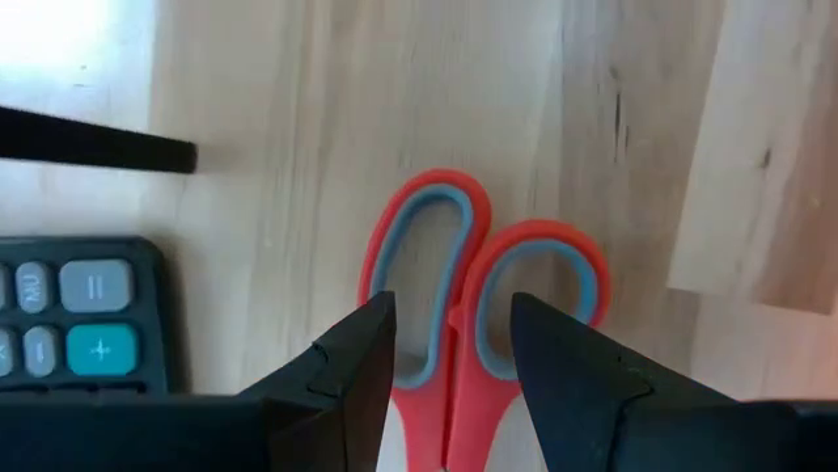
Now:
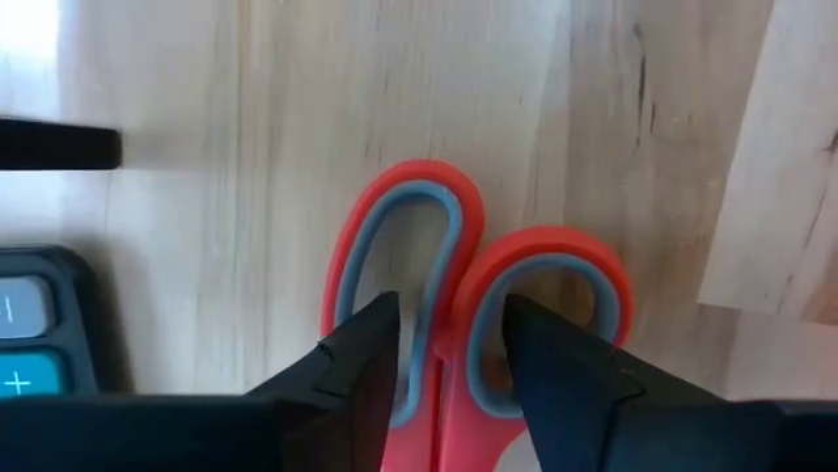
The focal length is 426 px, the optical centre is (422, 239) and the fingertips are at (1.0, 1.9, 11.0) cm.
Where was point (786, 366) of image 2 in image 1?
[740, 341]
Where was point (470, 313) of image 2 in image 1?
[482, 291]
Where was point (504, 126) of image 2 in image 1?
[510, 143]
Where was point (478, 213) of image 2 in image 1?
[486, 210]
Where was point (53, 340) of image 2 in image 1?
[131, 315]
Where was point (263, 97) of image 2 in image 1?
[317, 116]
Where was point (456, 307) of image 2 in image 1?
[470, 286]
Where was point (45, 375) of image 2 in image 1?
[124, 345]
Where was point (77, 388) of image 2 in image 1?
[147, 359]
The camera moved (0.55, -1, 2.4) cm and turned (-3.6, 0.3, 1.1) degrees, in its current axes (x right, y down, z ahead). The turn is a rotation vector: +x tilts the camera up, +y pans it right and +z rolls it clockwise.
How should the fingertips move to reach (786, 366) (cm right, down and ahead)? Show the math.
In image 1: (740, 341)
Lens distortion: small
Corrected for the turn = (740, 341) rotated by (3.6, -0.3, -1.1) degrees = (734, 307)
Parallax in y = 307 - 366 = -59 px
Pixels from centre = 307 - 239 = 68 px
Depth = (focal length * move down - pixels from centre * move ahead) / parallax = (426 * (-1) - 68 * 2.4) / (-59) = (-426 - 163.2) / (-59) = -589.2 / (-59) = 10.0 cm
Right of the camera ~ 8.7 cm
Down from the camera ~ 3.0 cm
Offset = (right, down, depth) - fingertips = (8.7, 3.0, 10.0) - (1.0, 1.9, 11.0) = (7.7, 1.1, -1.0) cm
If I closed now, would that point be between the fingertips? no
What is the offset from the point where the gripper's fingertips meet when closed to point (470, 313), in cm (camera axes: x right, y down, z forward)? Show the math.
In image 1: (482, 291)
Lens distortion: small
Corrected for the turn = (482, 291) rotated by (3.6, -0.3, -1.1) degrees = (480, 263)
Parallax in y = 263 - 313 = -50 px
Pixels from centre = 263 - 239 = 24 px
Depth = (focal length * move down - pixels from centre * move ahead) / parallax = (426 * (-1) - 24 * 2.4) / (-50) = (-426 - 57.6) / (-50) = -483.6 / (-50) = 9.7 cm
Right of the camera = (x - centre x) * depth / focal length = (470 - 422) * 9.7 / 426 = 1.1 cm
Down from the camera = (y - centre y) * depth / focal length = (313 - 239) * 9.7 / 426 = 1.7 cm
Offset = (right, down, depth) - fingertips = (1.1, 1.7, 9.7) - (1.0, 1.9, 11.0) = (0.1, -0.2, -1.3) cm
If I closed now, would that point be between the fingertips? yes
